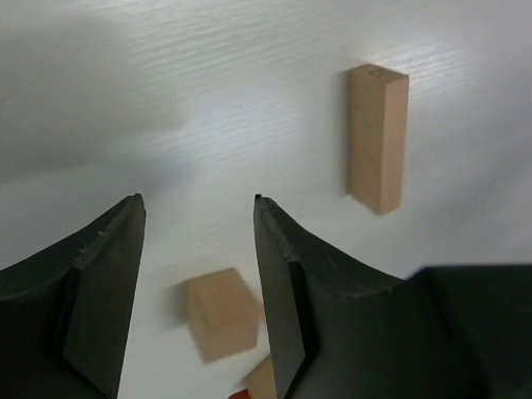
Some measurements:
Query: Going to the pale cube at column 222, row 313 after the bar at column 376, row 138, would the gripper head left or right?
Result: Left.
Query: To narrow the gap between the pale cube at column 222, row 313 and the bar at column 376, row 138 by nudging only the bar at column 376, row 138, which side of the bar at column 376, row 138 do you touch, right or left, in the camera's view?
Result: Right.
